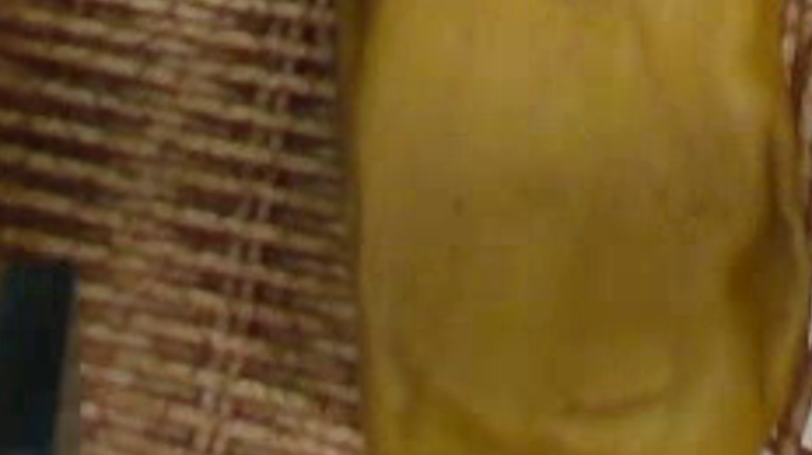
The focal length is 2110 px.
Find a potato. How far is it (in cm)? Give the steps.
Position in the image: (575, 155)
Endpoints: (349, 165), (804, 146)
Size in pixels = √((804 - 349)² + (165 - 146)²) = 455 px
True size ≈ 5.1 cm
Distance from the camera = focal length · true size / size in pixels = 2110 · 5.1 / 455 = 23.7 cm
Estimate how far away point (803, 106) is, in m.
0.277
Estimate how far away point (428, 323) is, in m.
0.240
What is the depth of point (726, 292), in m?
0.238
